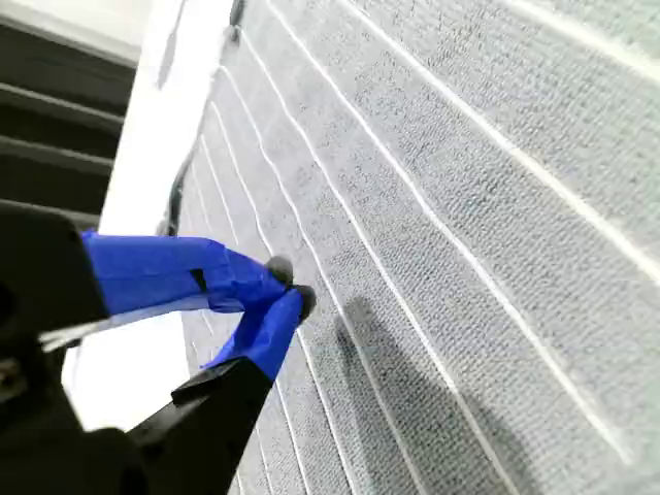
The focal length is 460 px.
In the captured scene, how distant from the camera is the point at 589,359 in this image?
88 millimetres

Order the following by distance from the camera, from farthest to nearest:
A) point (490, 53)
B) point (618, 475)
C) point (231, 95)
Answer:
1. point (231, 95)
2. point (490, 53)
3. point (618, 475)

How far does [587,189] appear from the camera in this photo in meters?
0.093

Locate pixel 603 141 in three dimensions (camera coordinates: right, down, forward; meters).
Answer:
(0.053, -0.020, 0.091)

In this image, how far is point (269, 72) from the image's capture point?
236 millimetres

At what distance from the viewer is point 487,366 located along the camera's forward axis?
107mm

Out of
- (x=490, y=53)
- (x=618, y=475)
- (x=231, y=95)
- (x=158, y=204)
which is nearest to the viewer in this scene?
(x=618, y=475)

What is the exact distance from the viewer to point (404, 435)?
0.125 m

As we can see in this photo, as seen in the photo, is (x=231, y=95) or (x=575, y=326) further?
(x=231, y=95)

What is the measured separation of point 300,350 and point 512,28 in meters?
0.124

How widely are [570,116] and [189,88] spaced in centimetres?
32.5

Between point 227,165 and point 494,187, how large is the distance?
19.1cm

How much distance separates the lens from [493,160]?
0.370 ft

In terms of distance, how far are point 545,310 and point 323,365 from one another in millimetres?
85

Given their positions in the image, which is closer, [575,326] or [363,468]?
[575,326]

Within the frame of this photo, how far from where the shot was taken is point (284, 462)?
0.568 ft

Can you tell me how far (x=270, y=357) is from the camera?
107 mm

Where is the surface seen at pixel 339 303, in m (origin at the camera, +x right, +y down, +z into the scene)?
(0.002, 0.019, 0.158)

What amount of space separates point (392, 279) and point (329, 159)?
0.061 m

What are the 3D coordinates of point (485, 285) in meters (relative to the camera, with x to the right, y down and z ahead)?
(0.036, 0.009, 0.110)

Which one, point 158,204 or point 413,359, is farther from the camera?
point 158,204

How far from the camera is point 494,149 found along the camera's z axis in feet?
0.371

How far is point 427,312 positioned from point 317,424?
63 mm
